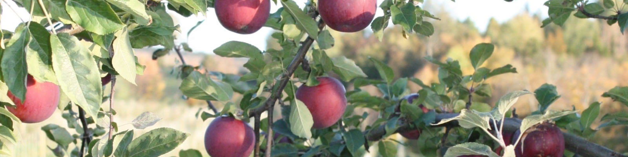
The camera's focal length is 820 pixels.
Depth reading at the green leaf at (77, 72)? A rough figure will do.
I'd estimate 866 millimetres.
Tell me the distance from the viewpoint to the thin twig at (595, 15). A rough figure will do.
Approximately 1402 millimetres.
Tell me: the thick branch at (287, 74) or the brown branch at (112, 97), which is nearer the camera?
Closer: the brown branch
